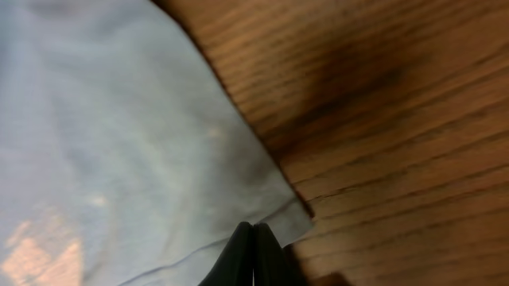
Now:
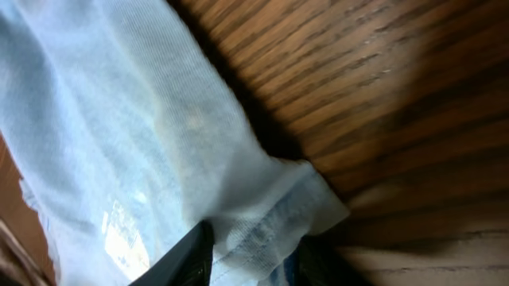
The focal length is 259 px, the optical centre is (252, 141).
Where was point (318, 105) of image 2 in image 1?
[260, 105]
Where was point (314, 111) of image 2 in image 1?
[257, 109]
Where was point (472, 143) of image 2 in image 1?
[341, 131]
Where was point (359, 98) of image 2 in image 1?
[285, 102]
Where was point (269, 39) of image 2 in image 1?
[231, 58]
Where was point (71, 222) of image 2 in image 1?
out of view
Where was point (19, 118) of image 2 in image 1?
out of view
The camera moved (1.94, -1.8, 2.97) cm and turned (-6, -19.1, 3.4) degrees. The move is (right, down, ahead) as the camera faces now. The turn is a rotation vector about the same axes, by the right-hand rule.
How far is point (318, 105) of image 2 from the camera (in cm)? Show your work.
Same point in image 1: (260, 105)
Lens distortion: small
With the camera's turn undone = (260, 105) rotated by (6, 19.1, -3.4) degrees = (349, 70)
Parallax in y = 70 - 105 = -35 px
Pixels from centre = 70 - 141 = -71 px
Depth = (focal length * move down - pixels from centre * move ahead) / parallax = (259 * (-1.8) - (-71) * 2.97) / (-35) = (-466.2 - (-210.87)) / (-35) = -255.33 / (-35) = 7.3 cm
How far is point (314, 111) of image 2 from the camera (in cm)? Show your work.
Same point in image 1: (257, 109)
Lens distortion: small
With the camera's turn undone = (257, 109) rotated by (6, 19.1, -3.4) degrees = (345, 75)
Parallax in y = 75 - 111 = -36 px
Pixels from centre = 75 - 141 = -66 px
Depth = (focal length * move down - pixels from centre * move ahead) / parallax = (259 * (-1.8) - (-66) * 2.97) / (-36) = (-466.2 - (-196.02)) / (-36) = -270.18 / (-36) = 7.5 cm
